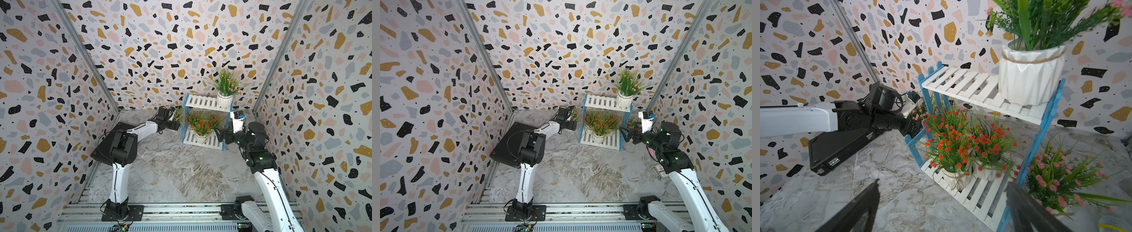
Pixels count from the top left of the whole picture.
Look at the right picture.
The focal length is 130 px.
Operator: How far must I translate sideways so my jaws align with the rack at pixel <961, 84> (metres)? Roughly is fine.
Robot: right: 0.04 metres
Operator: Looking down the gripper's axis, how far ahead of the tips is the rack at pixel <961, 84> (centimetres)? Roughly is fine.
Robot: about 24 centimetres
